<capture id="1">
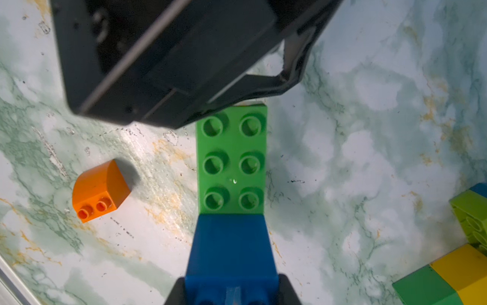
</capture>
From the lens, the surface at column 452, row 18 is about 19.8 cm away.
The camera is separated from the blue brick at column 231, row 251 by 9.4 cm.
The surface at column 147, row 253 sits 22.9 cm from the camera.
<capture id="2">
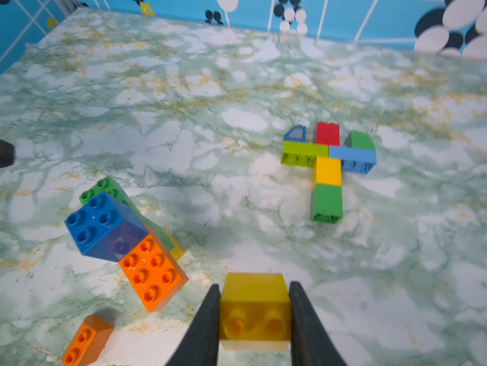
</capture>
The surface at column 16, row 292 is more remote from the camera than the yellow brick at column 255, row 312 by 17.0 cm.
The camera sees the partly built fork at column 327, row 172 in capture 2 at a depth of 26.7 cm.
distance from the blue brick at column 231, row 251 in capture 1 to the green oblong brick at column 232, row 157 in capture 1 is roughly 3.6 cm
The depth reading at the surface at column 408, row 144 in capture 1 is 22.2 cm.
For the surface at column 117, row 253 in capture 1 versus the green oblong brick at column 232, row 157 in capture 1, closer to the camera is the green oblong brick at column 232, row 157 in capture 1.
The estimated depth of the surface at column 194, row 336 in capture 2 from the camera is 6.3 cm.
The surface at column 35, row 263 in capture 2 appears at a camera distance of 26.9 cm.
